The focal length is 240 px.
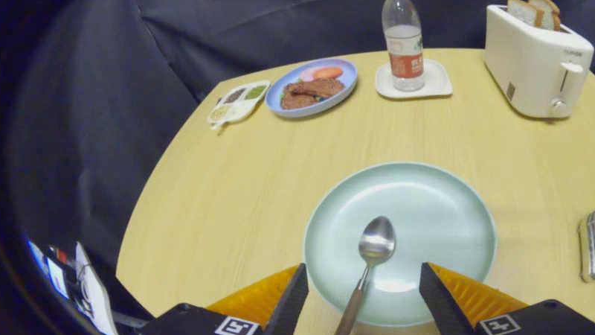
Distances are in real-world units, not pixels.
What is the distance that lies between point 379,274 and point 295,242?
0.116 meters

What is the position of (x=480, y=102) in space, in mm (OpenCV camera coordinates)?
(299, -131, 303)

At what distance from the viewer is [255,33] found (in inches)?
26.02

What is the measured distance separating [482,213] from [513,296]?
120mm

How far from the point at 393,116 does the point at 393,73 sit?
3.88 inches

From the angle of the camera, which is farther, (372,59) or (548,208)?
(372,59)

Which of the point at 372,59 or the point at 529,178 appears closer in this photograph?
the point at 529,178

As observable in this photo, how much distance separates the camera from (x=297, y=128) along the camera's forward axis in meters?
0.440

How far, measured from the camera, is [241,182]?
405 millimetres

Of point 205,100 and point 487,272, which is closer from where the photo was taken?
point 487,272

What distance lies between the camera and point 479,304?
6.6 centimetres

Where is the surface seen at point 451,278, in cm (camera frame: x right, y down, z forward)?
(8.0, 7.3, 10.0)

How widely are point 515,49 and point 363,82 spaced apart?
31.6cm

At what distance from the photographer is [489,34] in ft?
0.885

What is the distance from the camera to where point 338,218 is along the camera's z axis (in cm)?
27.9

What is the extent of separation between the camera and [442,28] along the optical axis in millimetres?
453

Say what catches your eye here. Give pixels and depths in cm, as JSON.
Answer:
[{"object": "food plate", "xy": [309, 89], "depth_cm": 45.5}, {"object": "small dish", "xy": [239, 103], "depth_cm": 56.4}, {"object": "coaster", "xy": [436, 87], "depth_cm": 35.9}, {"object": "wooden table", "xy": [239, 190], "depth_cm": 39.5}, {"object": "green plate", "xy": [447, 205], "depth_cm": 22.9}, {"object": "toaster", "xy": [536, 67], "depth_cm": 16.5}]

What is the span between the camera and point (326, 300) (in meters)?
0.203
